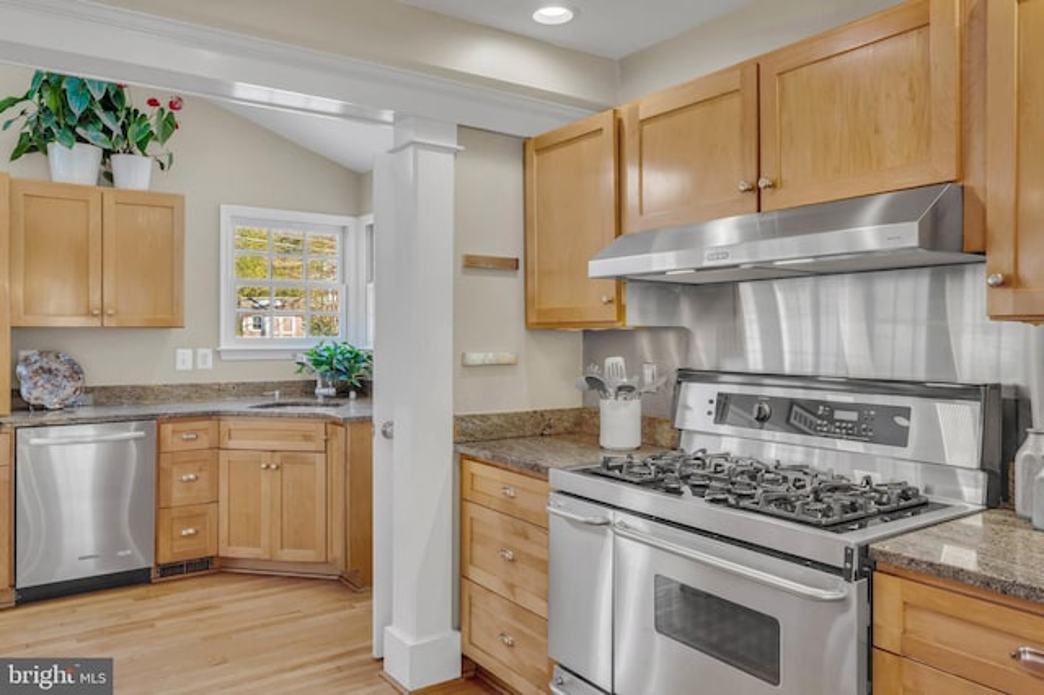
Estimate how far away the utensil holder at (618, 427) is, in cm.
274.2
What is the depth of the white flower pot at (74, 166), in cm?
397.1
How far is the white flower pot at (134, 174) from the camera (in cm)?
410.9
